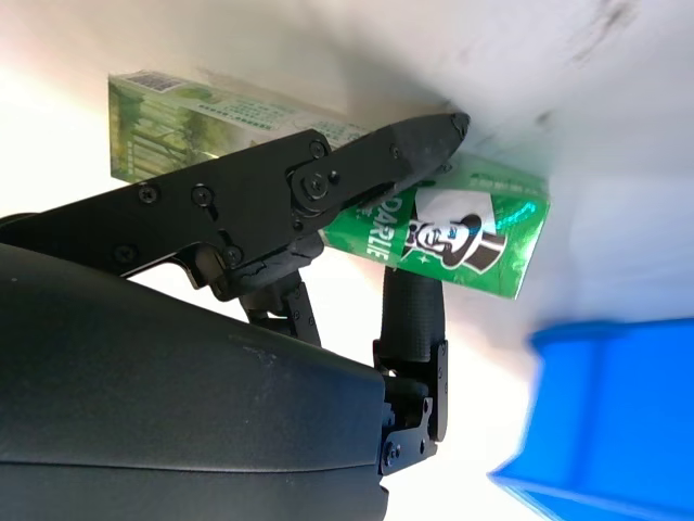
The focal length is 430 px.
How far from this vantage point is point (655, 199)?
127 mm

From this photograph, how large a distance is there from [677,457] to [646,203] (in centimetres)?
7.7

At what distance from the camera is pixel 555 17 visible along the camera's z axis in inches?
4.04

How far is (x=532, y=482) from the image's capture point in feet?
0.525

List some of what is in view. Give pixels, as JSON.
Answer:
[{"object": "green cardboard toothpaste box", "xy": [455, 232]}]

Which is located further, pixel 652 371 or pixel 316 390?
pixel 652 371

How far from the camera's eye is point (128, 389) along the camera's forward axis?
56mm

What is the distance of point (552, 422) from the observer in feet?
0.557

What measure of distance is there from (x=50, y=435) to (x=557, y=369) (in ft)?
0.602

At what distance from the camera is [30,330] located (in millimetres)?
48

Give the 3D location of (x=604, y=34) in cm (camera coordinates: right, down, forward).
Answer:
(6.0, -5.5, 10.1)

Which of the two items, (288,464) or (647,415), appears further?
(647,415)

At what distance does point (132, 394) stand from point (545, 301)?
16.2 cm

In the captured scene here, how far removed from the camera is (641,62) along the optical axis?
10.3 cm

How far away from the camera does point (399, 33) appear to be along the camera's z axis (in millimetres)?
117

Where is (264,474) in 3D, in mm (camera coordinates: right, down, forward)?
(-15, 35, 69)

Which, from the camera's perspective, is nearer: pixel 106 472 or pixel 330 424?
pixel 106 472

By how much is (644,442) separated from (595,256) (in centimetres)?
6.3
